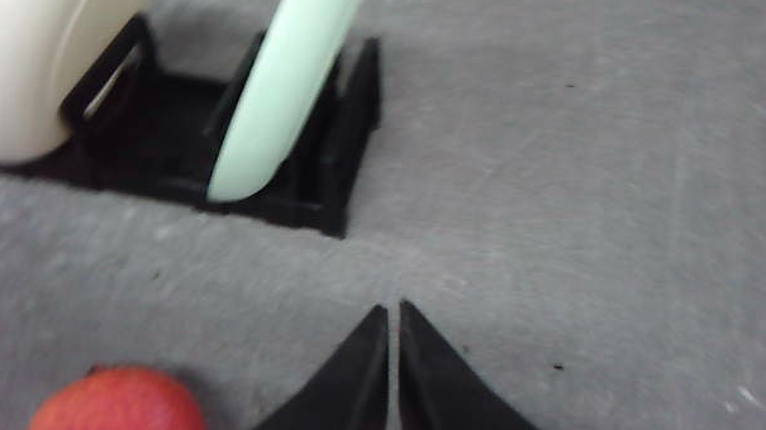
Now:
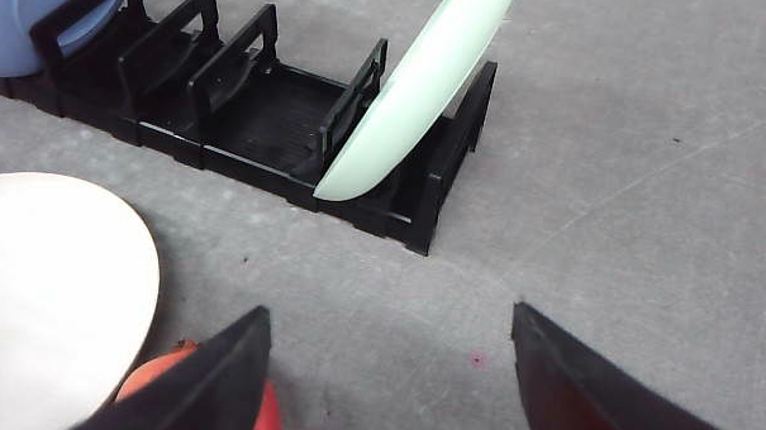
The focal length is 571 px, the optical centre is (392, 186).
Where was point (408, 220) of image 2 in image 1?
[317, 207]
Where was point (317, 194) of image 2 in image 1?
[210, 197]
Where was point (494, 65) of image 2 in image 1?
[374, 41]
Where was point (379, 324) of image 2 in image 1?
[303, 314]
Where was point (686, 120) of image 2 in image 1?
[577, 65]
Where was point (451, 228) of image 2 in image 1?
[364, 207]
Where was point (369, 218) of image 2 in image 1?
[279, 211]
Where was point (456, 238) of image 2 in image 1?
[370, 216]
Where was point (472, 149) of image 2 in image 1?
[375, 127]
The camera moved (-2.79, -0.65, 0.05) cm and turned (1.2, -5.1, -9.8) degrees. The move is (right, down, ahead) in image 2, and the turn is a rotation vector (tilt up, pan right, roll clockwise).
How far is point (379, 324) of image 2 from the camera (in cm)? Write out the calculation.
In image 1: (303, 314)
Lens distortion: small
Without the rotation = (303, 314) rotated by (-1.2, 5.1, 9.8) degrees = (333, 312)
Parallax in x = 333 - 379 = -46 px
Pixels from centre = 333 - 392 = -59 px
Depth = (focal length * move right - pixels from centre * move ahead) / parallax = (571 * (-2.79) - (-59) * 0.05) / (-46) = (-1593.09 - (-2.95)) / (-46) = -1590.14 / (-46) = 34.6 cm
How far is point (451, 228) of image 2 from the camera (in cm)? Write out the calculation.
In image 1: (364, 207)
Lens distortion: small
Without the rotation = (364, 207) rotated by (-1.2, 5.1, 9.8) degrees = (410, 218)
Parallax in x = 410 - 451 = -41 px
Pixels from centre = 410 - 392 = 18 px
Depth = (focal length * move right - pixels from centre * move ahead) / parallax = (571 * (-2.79) - 18 * 0.05) / (-41) = (-1593.09 - 0.9) / (-41) = -1593.99 / (-41) = 38.9 cm
